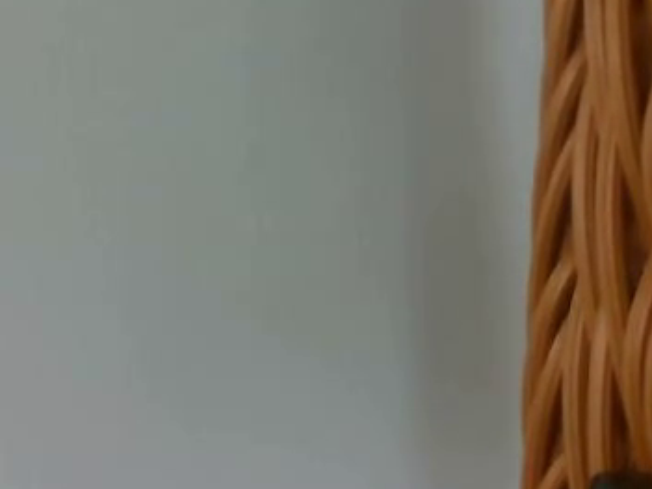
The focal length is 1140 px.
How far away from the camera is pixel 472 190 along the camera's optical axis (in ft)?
1.195

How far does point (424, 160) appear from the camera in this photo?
0.357m

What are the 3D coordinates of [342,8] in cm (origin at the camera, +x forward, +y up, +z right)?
(34.8, 7.2, 0.5)

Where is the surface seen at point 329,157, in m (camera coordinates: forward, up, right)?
(0.343, 0.026, 0.001)

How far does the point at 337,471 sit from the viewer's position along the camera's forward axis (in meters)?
0.339

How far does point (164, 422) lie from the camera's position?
1.038 feet

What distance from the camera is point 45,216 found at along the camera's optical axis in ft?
1.001

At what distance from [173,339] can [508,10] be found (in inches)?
6.09

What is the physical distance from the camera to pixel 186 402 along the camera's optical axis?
319 mm

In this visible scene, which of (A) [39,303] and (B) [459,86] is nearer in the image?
(A) [39,303]

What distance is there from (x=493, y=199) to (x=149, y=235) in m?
0.115

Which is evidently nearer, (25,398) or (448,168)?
(25,398)

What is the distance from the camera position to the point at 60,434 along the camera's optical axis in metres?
0.304

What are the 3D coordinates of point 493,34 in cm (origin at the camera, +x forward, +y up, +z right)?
(37.1, 6.8, 5.4)

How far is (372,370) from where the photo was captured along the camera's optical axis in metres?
0.346

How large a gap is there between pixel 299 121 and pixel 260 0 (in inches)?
1.47

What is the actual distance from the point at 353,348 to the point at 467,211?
59 millimetres

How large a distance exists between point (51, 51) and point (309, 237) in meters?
0.092

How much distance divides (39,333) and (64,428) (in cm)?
2.6

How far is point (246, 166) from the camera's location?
0.331 metres
